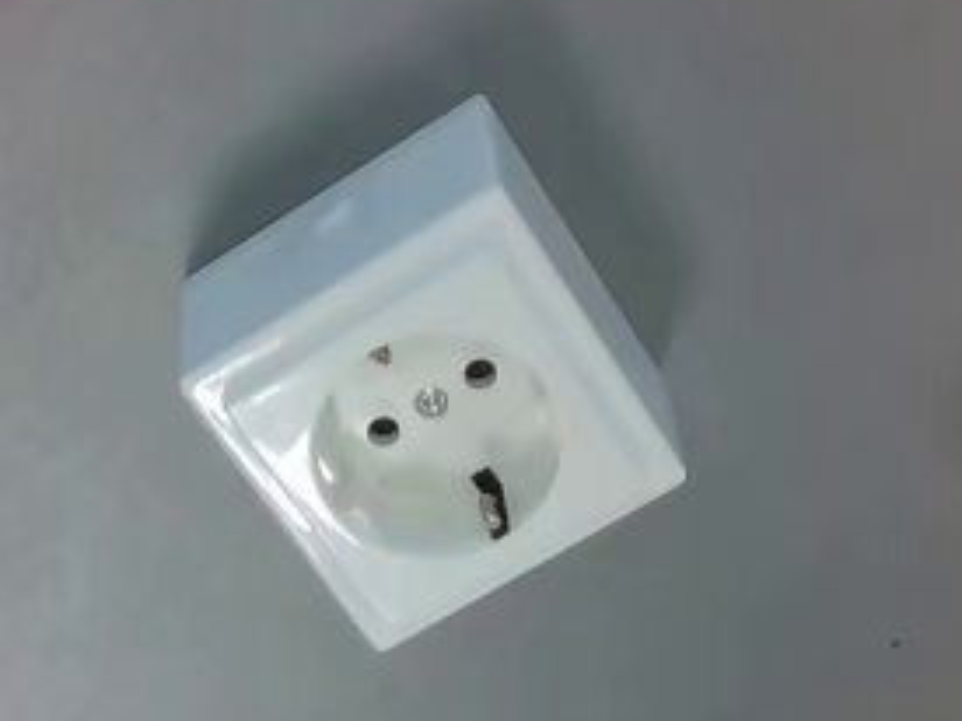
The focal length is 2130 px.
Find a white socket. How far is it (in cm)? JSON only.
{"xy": [418, 365], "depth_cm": 34.8}
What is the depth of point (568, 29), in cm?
35.5
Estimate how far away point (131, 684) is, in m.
0.414
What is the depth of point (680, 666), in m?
0.415
